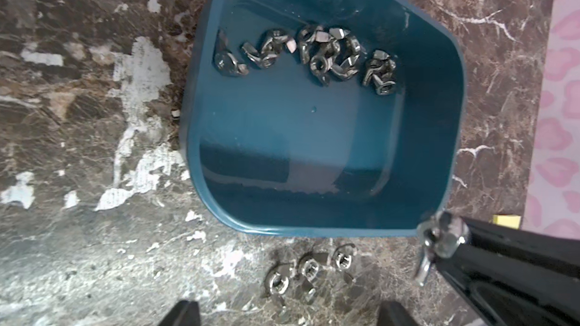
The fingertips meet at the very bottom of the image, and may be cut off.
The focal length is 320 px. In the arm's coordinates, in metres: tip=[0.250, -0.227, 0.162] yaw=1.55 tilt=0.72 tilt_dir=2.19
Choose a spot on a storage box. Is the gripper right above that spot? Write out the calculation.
Storage box: at (286, 154)
Spot straight below the gripper: (162, 206)
Gap right in the picture ≈ 0.096 m
Gap up in the picture ≈ 0.027 m
Picture right, in the arm's axes = (cos(yaw), sin(yaw)) = (cos(1.55), sin(1.55)) = (0.021, 1.000)
Picture up, in the arm's axes = (-sin(yaw), cos(yaw)) = (-1.000, 0.021)
Move = gap right × picture right + gap up × picture up = 0.096 × (0.021, 1.000) + 0.027 × (-1.000, 0.021) = (-0.025, 0.097) m
New position = tip + move = (0.250, -0.227) + (-0.025, 0.097) = (0.225, -0.130) m
Length of the move = √((-0.025)² + 0.097²) = 0.100 m
Lined up (within 0.02 m)? 0.100 ≥ 0.02, so no
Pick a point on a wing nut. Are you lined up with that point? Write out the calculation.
Wing nut: at (438, 241)
Spot straight below the gripper: (162, 206)
Gap right in the picture ≈ 0.062 m
Gap up in the picture ≈ 0.011 m (measured parallel to the ground, though from here the point appears below the landing spot)
Picture right, in the arm's axes = (cos(yaw), sin(yaw)) = (cos(1.55), sin(1.55)) = (0.021, 1.000)
Picture up, in the arm's axes = (-sin(yaw), cos(yaw)) = (-1.000, 0.021)
Move = gap right × picture right + gap up × picture up = 0.062 × (0.021, 1.000) + 0.011 × (-1.000, 0.021) = (-0.010, 0.062) m
New position = tip + move = (0.250, -0.227) + (-0.010, 0.062) = (0.240, -0.165) m
Length of the move = √((-0.010)² + 0.062²) = 0.063 m
Lined up (within 0.02 m)? 0.063 ≥ 0.02, so no
